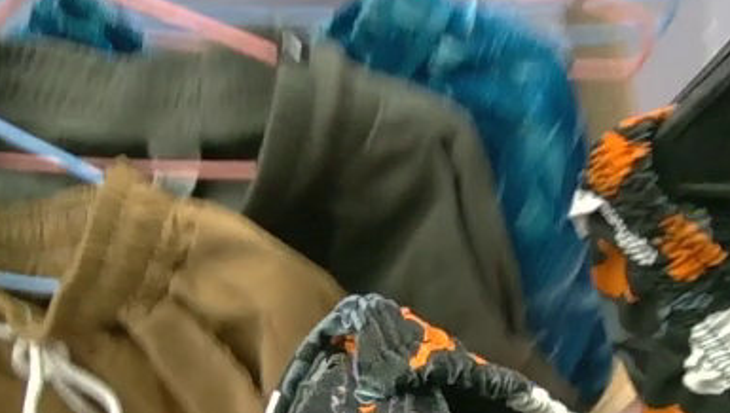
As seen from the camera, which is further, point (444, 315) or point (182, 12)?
point (182, 12)

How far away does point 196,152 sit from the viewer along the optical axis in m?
0.46

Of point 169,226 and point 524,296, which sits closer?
point 169,226

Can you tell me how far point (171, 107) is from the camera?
46.7cm

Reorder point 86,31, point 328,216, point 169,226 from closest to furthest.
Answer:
point 169,226, point 328,216, point 86,31

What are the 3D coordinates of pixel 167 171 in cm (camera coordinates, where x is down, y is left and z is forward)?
(-1.9, 10.8, 46.4)

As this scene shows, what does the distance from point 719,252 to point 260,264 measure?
19.1 centimetres

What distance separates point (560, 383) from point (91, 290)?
11.50 inches

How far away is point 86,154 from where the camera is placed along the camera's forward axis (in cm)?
49.5

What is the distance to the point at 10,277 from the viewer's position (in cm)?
43.8

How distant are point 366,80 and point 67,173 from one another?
214mm

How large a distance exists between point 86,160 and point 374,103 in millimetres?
205

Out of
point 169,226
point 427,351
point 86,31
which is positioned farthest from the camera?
point 86,31

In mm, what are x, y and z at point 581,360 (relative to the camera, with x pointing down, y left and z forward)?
(106, -148, 545)

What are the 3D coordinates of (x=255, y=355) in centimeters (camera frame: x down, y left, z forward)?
(6.9, 5.0, 37.8)

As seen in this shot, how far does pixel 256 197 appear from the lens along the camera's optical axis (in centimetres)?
37.6

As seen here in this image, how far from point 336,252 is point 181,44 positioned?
15.2cm

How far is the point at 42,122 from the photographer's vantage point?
0.50m

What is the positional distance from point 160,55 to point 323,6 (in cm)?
23.1

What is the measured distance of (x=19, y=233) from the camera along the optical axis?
45.0 cm

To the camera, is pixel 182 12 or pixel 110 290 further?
pixel 182 12

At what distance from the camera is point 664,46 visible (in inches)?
36.71

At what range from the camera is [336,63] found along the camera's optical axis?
0.36 metres
